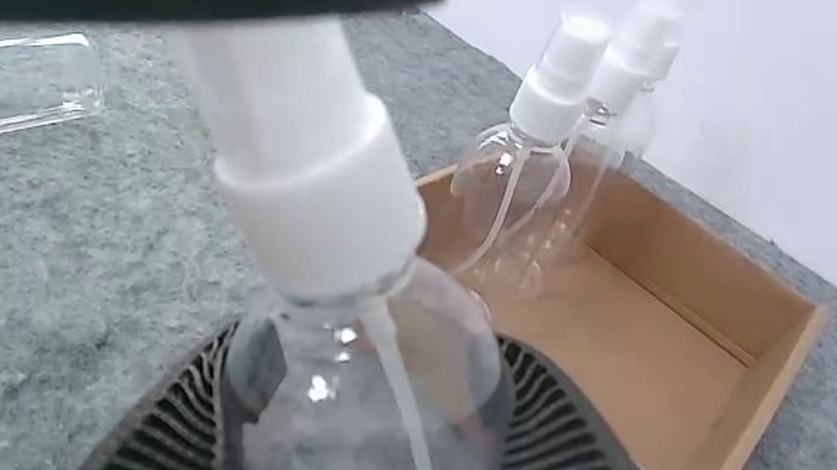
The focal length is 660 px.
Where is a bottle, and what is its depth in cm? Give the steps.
Location: (511, 180)
Opposite edges: (477, 138), (568, 166)
Span in pixels = sqrt((568 - 477)^2 + (166 - 138)^2) = 95 px
Physical span ≈ 3.9 cm
Distance from the camera = focal length * physical span / span in pixels = 660 * 3.9 / 95 = 27.1 cm
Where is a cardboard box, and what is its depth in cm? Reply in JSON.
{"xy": [679, 337], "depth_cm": 35.8}
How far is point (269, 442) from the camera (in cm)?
9.6
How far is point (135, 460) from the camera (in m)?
0.089
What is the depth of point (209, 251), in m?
0.302
